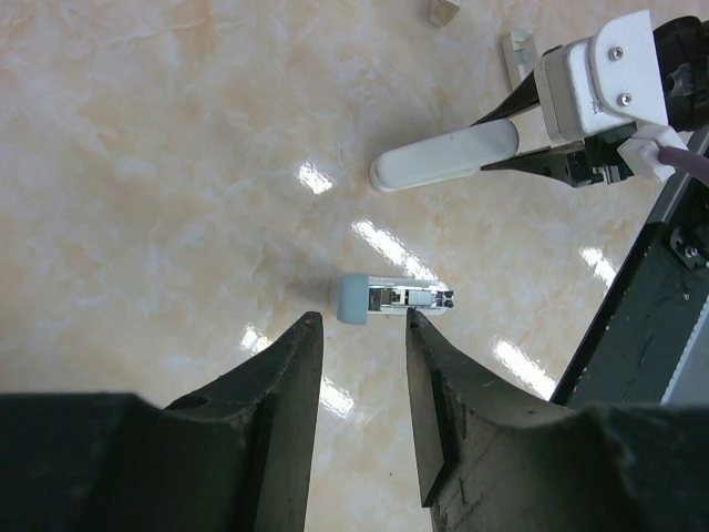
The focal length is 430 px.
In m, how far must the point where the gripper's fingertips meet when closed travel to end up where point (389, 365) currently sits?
0.225

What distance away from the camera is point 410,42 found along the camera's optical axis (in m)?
0.377

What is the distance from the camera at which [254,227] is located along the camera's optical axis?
32.3cm

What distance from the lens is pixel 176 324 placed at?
301 millimetres

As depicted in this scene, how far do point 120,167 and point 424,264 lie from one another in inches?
9.62

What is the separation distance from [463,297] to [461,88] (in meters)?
0.193

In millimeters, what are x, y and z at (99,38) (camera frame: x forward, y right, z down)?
(286, -175, -153)

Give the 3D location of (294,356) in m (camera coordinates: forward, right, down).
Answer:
(0.101, -0.015, 0.021)

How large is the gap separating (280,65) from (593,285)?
0.375 meters

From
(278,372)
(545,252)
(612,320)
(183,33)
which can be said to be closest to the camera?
(278,372)

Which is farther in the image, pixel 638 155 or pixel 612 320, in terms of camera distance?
pixel 612 320

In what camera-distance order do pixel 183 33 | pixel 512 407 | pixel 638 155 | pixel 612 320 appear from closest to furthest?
pixel 512 407
pixel 638 155
pixel 183 33
pixel 612 320

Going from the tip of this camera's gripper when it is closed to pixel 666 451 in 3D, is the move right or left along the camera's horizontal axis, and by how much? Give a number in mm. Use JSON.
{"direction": "right", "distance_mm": 21}

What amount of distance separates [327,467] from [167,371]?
14.4 centimetres

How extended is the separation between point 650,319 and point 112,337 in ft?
1.735

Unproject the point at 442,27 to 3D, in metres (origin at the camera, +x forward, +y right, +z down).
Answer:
(0.390, 0.075, -0.217)

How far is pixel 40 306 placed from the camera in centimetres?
27.1

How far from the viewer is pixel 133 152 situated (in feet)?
0.962

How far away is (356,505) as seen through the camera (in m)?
0.349

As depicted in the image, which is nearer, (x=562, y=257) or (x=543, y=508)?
(x=543, y=508)

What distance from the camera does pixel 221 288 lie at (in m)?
0.313

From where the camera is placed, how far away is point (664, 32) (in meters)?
0.244

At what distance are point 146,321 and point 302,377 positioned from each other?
234 millimetres

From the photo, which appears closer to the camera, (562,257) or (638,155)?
(638,155)

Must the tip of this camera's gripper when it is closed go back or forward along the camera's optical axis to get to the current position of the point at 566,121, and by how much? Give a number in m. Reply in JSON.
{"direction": "forward", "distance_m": 0.048}

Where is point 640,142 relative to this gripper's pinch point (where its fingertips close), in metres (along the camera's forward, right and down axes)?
(0.028, 0.115, -0.070)

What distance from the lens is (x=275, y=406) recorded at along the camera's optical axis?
0.074 metres
